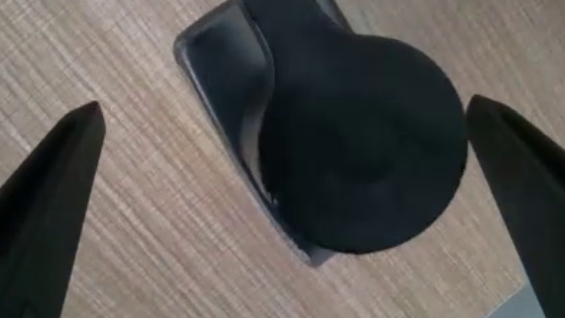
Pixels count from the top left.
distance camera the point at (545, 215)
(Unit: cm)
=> 9.3
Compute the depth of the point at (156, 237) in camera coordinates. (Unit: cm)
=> 18.3
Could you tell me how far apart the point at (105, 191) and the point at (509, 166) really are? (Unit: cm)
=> 13.8
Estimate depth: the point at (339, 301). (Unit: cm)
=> 20.0
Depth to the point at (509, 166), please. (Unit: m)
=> 0.105
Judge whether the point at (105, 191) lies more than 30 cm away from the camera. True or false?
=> False
